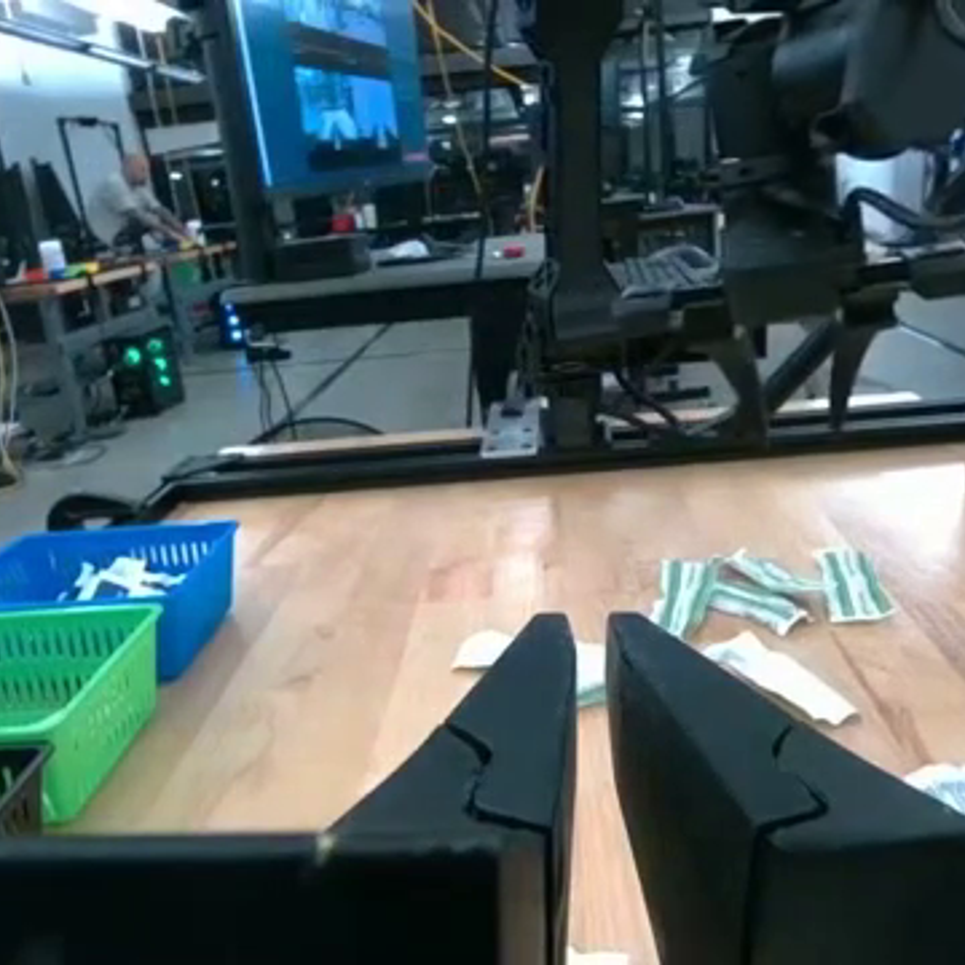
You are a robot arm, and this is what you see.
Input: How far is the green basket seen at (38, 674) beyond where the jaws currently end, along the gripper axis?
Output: The axial distance from the jaws to the green basket seen at (38, 674) is 299mm.
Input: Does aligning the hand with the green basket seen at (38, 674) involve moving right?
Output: no
